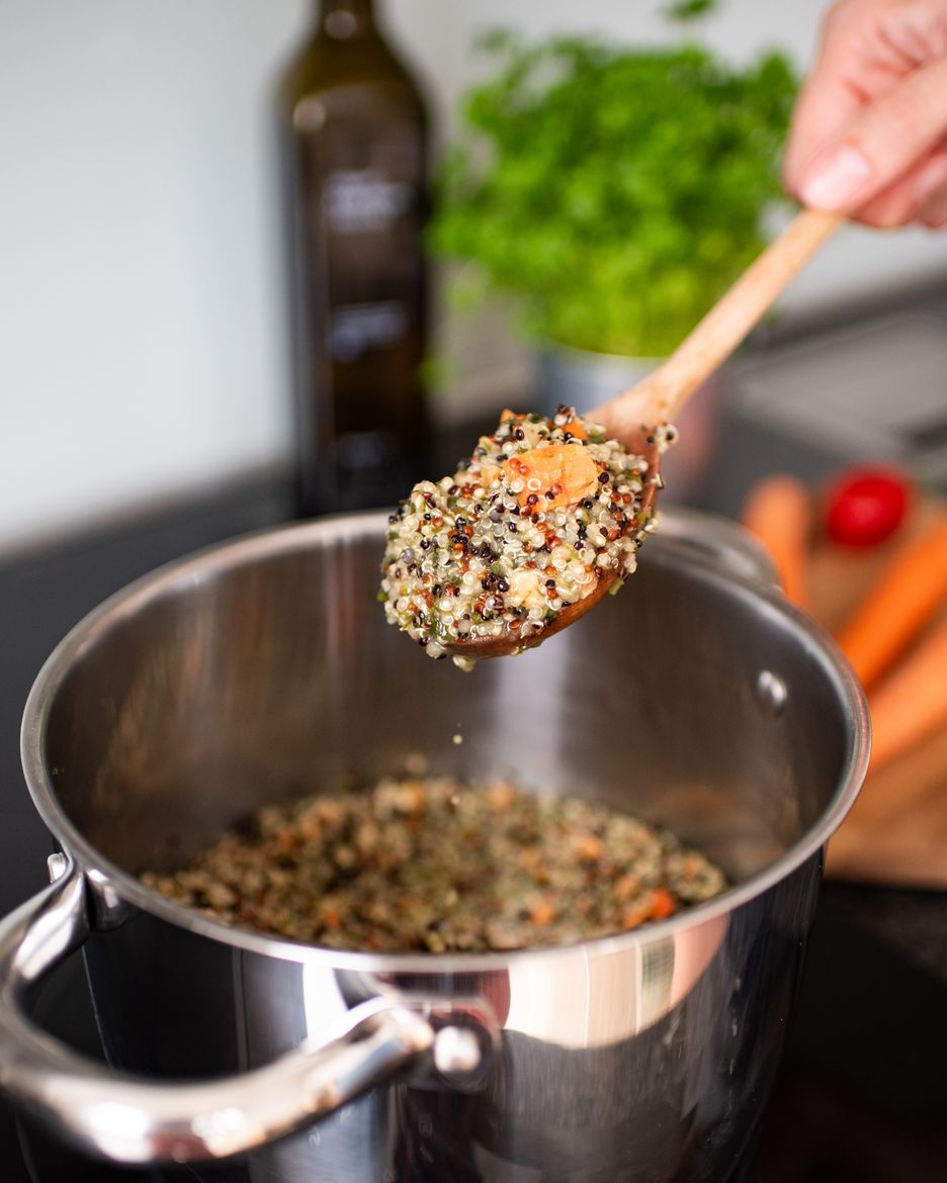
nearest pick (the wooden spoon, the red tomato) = the wooden spoon
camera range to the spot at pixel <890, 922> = 56.0 cm
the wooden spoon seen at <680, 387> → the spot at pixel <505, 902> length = 15.3 cm
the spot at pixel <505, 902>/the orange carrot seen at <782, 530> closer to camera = the spot at pixel <505, 902>
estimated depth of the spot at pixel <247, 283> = 70.0 cm
